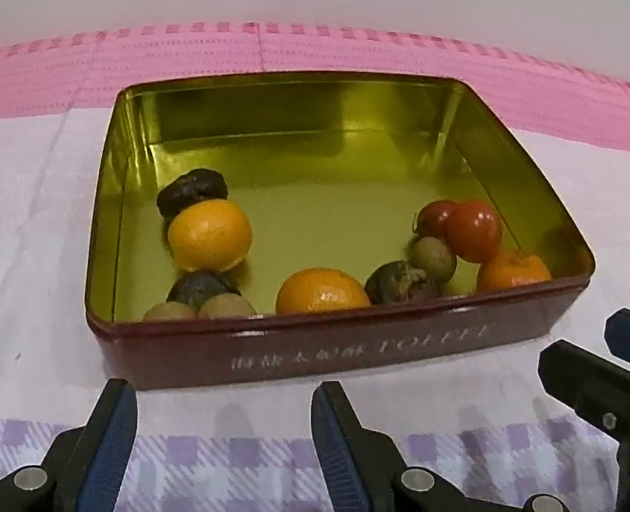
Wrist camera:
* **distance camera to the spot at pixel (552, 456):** 18.8 cm
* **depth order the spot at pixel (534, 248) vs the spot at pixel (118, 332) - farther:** the spot at pixel (534, 248)
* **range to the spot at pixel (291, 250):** 24.8 cm
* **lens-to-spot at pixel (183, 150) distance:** 29.1 cm
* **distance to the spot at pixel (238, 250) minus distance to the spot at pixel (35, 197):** -3.5 cm
